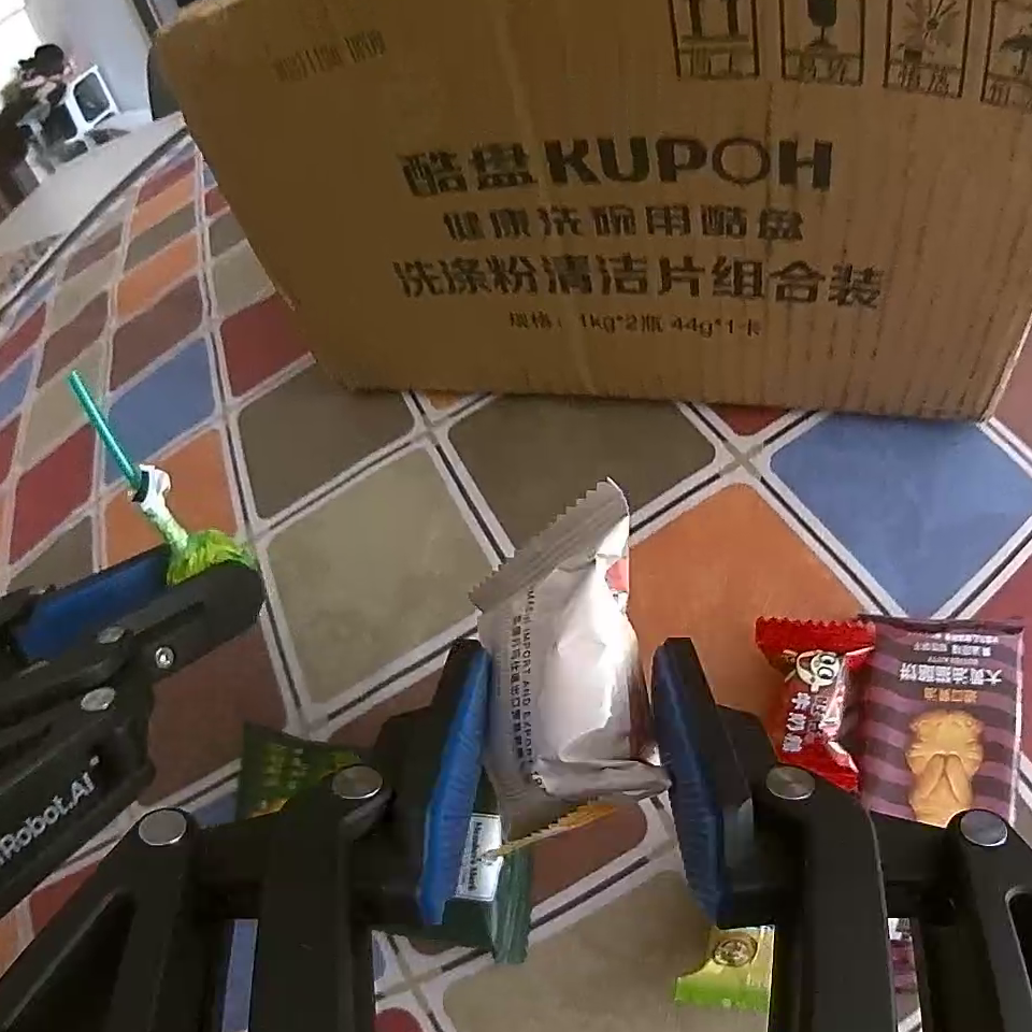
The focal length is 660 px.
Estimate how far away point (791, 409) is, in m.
0.199
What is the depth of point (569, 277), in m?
0.169
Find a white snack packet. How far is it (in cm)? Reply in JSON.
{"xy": [570, 712], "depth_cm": 10.2}
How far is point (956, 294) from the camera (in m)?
0.141
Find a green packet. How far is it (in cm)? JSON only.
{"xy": [486, 915], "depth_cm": 11.9}
